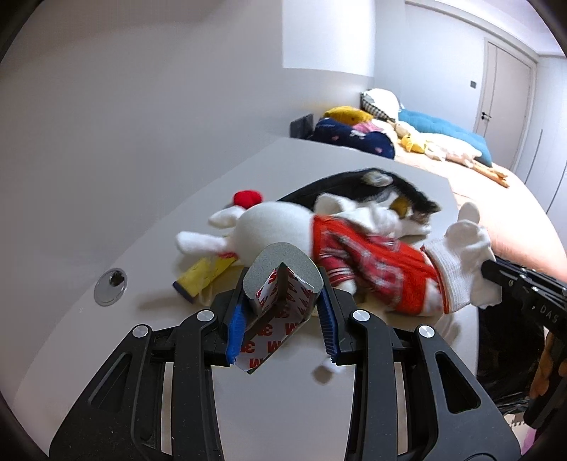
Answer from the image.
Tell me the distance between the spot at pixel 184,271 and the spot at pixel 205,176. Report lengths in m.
0.217 m
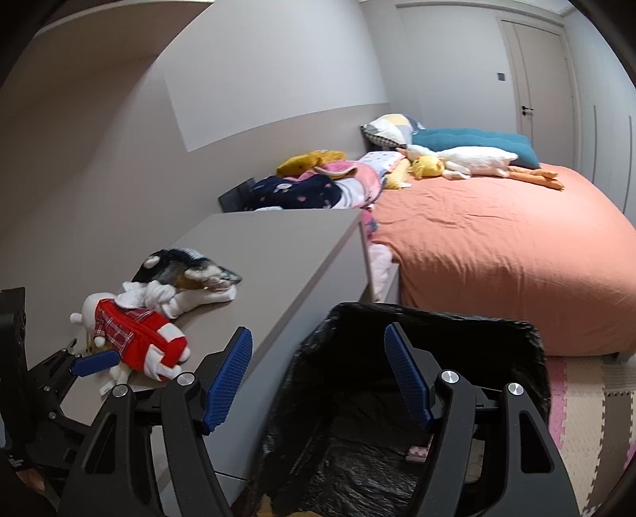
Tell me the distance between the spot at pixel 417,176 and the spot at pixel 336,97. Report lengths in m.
0.729 m
